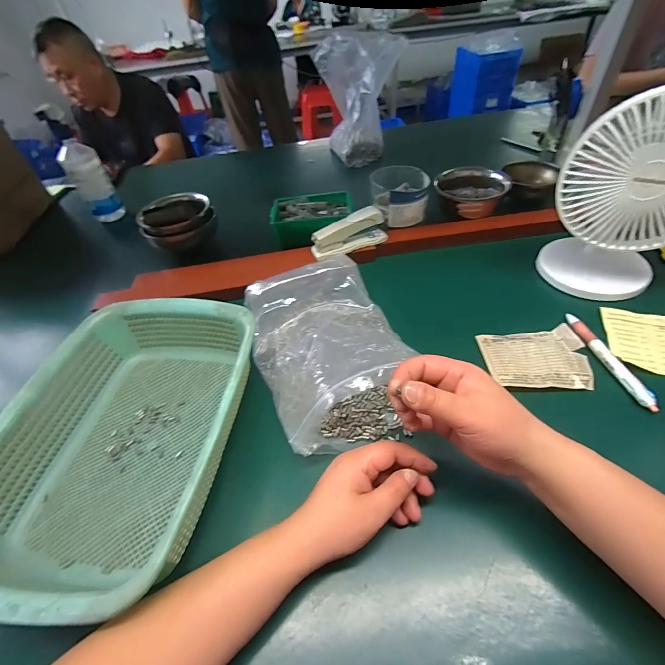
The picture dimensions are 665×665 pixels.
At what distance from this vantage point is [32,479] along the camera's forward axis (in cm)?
34.0

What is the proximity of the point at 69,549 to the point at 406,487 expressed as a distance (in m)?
0.309

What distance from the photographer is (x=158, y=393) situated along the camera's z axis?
1.373 feet

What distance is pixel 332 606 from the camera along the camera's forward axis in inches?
10.29

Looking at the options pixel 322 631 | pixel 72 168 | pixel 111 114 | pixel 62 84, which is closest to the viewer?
pixel 322 631

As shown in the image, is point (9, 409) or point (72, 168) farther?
point (72, 168)

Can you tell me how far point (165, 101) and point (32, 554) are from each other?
165.4 cm

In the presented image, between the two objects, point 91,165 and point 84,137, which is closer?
point 91,165

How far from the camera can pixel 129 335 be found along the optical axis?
433mm

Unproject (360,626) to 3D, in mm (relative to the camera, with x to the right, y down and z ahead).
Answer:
(21, 221, 251)

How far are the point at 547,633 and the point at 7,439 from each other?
1.589 ft

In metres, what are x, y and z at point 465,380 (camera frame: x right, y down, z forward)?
(0.102, 0.037, 0.261)

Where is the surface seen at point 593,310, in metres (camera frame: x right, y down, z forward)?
(0.341, -0.028, 0.447)

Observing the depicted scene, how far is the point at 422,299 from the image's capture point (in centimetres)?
60.0

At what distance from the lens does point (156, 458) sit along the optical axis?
365 millimetres

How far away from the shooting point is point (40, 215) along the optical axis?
0.799m

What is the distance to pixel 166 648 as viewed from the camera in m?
0.213

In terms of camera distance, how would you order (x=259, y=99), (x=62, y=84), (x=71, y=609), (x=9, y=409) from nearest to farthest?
(x=71, y=609), (x=9, y=409), (x=62, y=84), (x=259, y=99)

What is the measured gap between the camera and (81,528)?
0.317 metres

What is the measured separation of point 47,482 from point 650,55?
5.818 ft

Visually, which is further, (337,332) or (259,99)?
(259,99)

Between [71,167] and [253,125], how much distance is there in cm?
165.3

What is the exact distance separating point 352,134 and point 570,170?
56.4 centimetres
